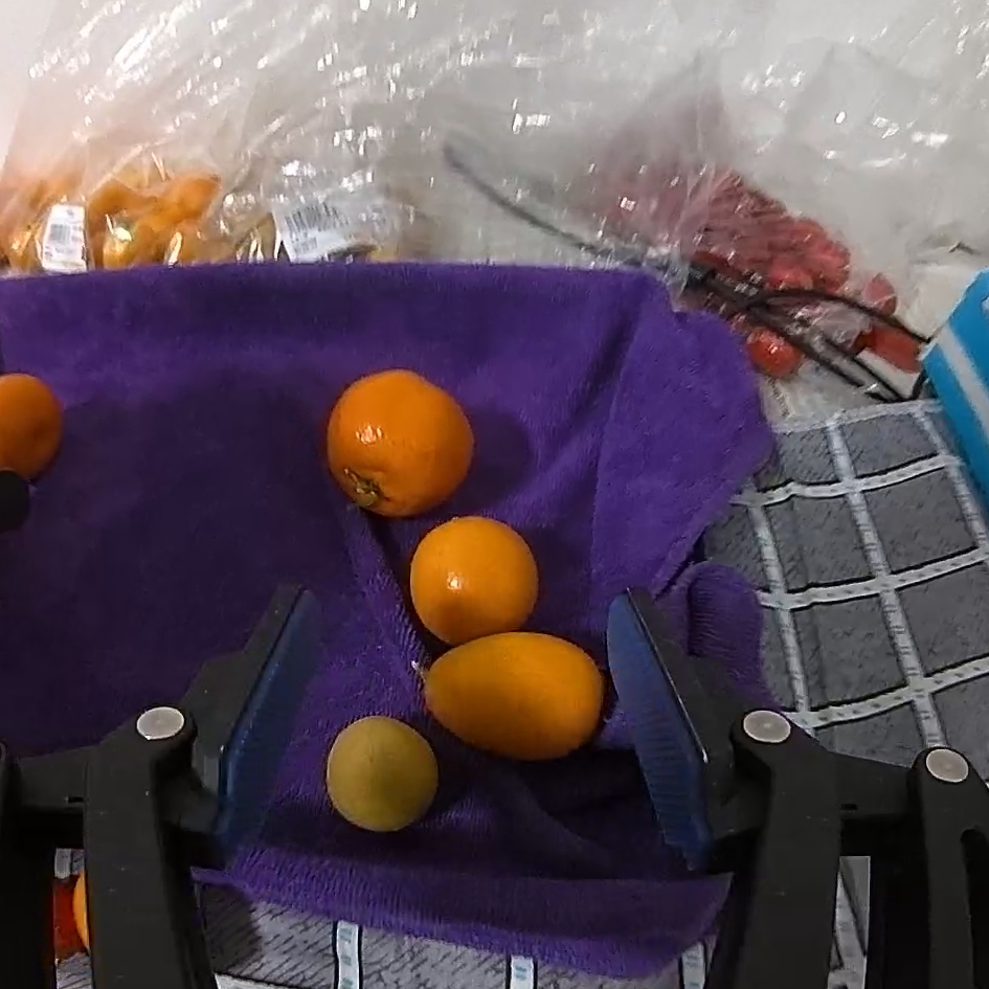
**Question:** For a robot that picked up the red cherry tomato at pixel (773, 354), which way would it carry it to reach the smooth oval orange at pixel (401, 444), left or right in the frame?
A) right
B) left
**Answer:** B

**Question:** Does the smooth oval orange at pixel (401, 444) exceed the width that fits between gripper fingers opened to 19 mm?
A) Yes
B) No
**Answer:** A

